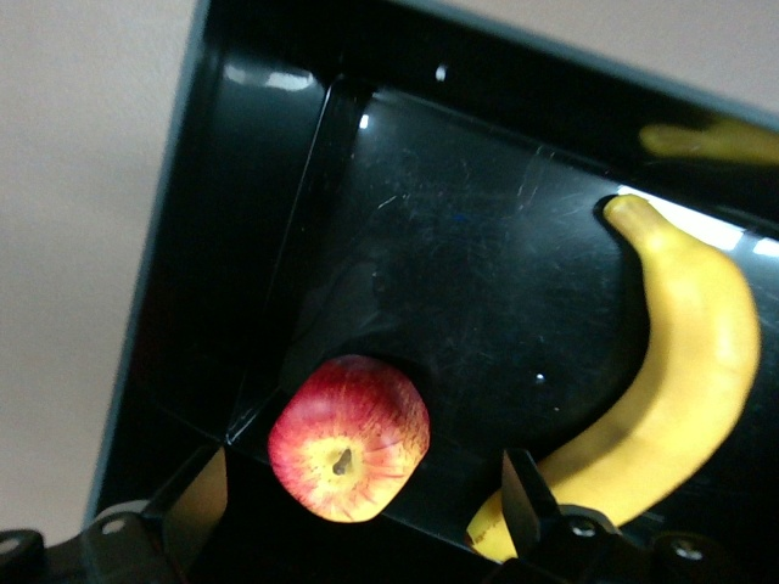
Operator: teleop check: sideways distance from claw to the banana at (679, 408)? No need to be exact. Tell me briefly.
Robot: For the banana at (679, 408): 129 millimetres to the right.
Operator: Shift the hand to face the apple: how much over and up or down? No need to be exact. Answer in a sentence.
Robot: You'd go 8 millimetres to the left and 2 millimetres up.
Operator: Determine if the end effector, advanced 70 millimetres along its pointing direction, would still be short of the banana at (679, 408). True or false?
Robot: False.
